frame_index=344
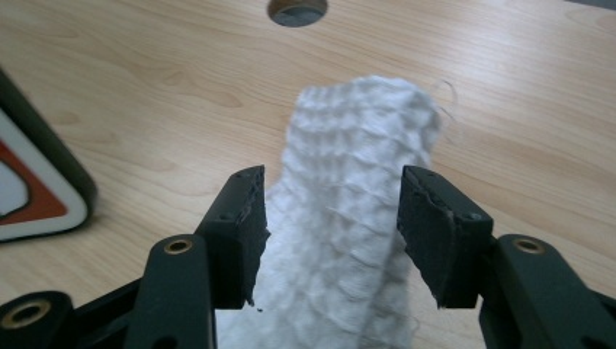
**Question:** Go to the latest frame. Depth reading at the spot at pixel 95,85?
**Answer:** 22.6 cm

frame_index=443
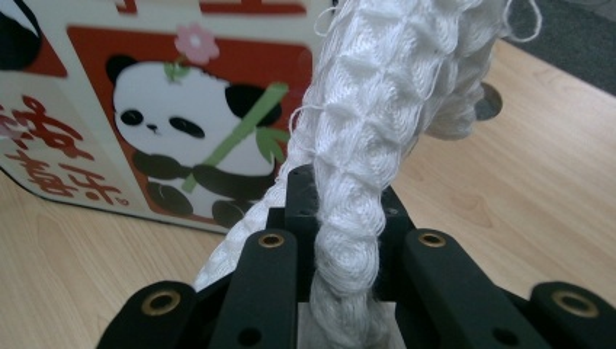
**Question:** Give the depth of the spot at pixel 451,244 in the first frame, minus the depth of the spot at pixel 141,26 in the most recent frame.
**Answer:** -8.0 cm

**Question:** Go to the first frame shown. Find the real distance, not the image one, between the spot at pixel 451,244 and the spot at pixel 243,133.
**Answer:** 15.2 cm

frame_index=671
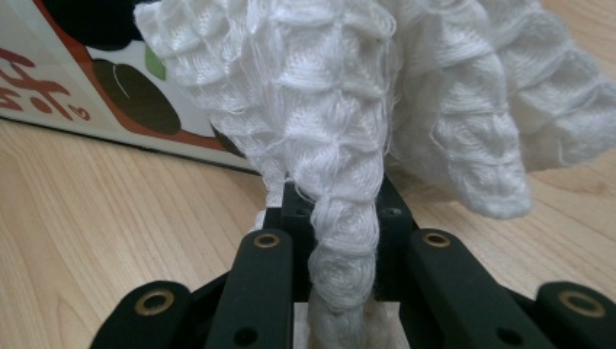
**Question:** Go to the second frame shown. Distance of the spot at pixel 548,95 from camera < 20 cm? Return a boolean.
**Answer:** false

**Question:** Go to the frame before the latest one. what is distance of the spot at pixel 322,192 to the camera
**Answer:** 8.0 cm

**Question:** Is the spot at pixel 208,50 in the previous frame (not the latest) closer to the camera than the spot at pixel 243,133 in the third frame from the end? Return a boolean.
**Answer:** true

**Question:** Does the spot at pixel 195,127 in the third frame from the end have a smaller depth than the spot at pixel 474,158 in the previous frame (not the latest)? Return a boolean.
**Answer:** true

